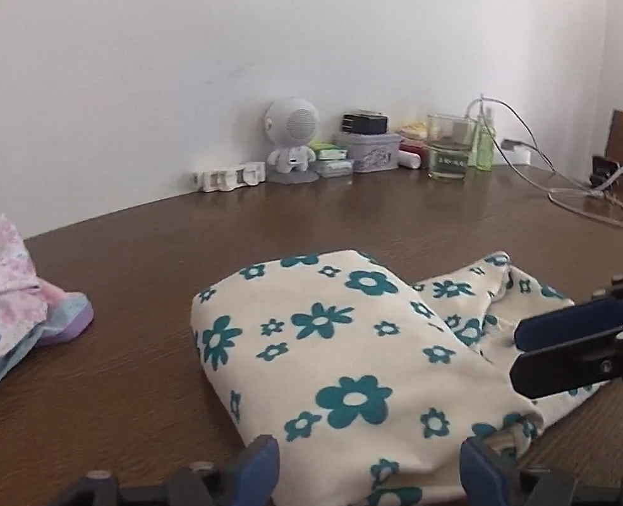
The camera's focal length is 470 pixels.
Question: How far is point (184, 315) from where the picture was taken?
Answer: 13.8in

Question: How far is point (59, 342) from where the picture was taken?
Answer: 12.4in

Question: How far is point (378, 8) from where the picture was taken?
Answer: 31.5in

